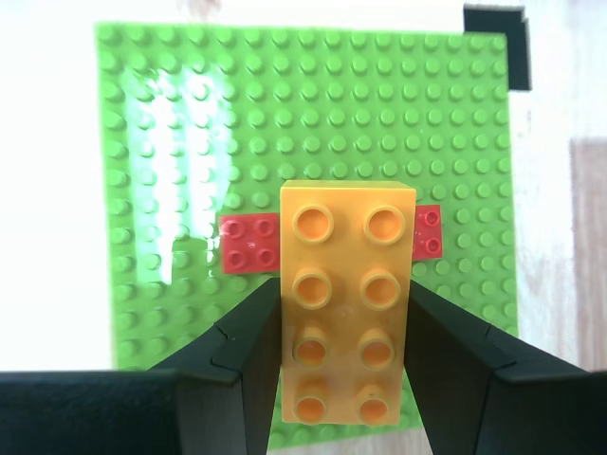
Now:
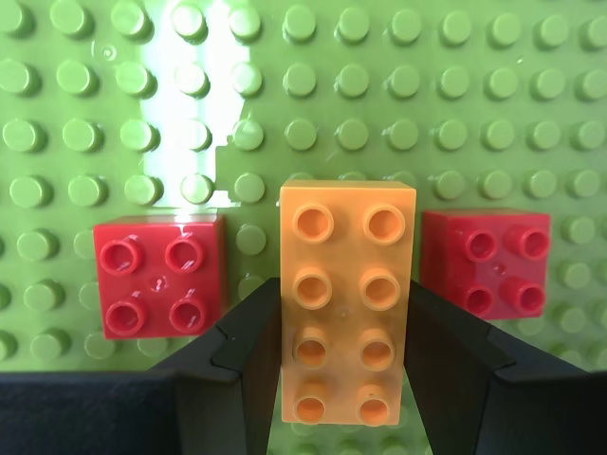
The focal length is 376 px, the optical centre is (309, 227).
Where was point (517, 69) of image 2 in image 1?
[419, 135]
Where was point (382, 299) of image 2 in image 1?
moved
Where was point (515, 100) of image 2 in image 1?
[420, 150]
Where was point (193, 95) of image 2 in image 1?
[259, 153]
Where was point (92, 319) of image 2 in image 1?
[204, 273]
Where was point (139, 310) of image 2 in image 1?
[242, 256]
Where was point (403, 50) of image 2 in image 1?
[362, 128]
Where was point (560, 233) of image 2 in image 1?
[452, 218]
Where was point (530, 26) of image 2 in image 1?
[423, 115]
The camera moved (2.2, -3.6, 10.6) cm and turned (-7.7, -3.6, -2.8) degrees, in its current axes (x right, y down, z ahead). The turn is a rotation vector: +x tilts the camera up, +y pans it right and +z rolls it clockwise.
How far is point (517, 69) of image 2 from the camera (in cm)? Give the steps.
In image 1: (419, 135)
Lens distortion: small
Corrected for the turn = (419, 135) rotated by (7.7, 3.6, 2.8) degrees = (457, 83)
Shift in x = 457 - 517 = -60 px
Pixels from centre = 457 - 309 = 148 px
Depth = (focal length × move right - pixels from centre × move ahead) / shift = (376 × 2.2 - 148 × 10.6) / (-60) = (827.2 - 1568.8) / (-60) = -741.6 / (-60) = 12.4 cm
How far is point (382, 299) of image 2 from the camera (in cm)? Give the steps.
In image 1: it moved, so can't triangulate
Depth by eye ≈ 9.5 cm
